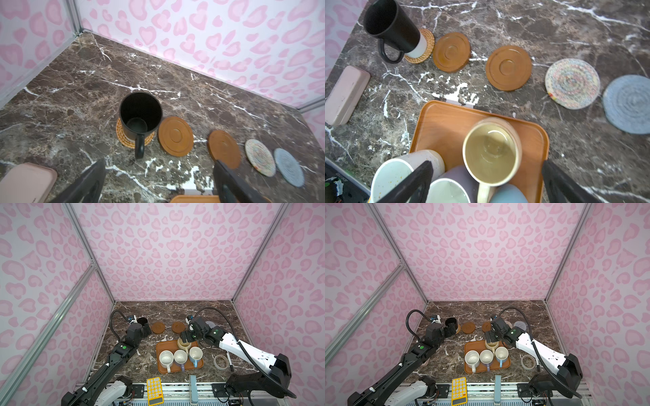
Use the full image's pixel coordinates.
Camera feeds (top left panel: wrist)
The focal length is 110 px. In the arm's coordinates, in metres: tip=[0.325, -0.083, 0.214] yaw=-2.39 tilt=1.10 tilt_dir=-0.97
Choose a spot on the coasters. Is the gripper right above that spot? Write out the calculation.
Coasters: pixel (175, 136)
Going straight down, the gripper lands at: (131, 179)
Gap right in the picture ~ 0.114 m
Gap up in the picture ~ 0.099 m
Picture right, in the arm's axes = (cos(yaw), sin(yaw)) = (cos(-2.39), sin(-2.39)) = (-0.731, -0.683)
Picture up, in the arm's axes = (-sin(yaw), cos(yaw)) = (0.683, -0.731)
Move = gap right * picture right + gap up * picture up = 0.114 * (-0.731, -0.683) + 0.099 * (0.683, -0.731) = (-0.016, -0.150) m
Goal = tip + move = (0.325, -0.083) + (-0.016, -0.150) = (0.309, -0.233) m
Distance to move = sqrt((-0.016)**2 + (-0.150)**2) = 0.151 m
Lined up (within 0.02 m)? 0.151 >= 0.02, so no
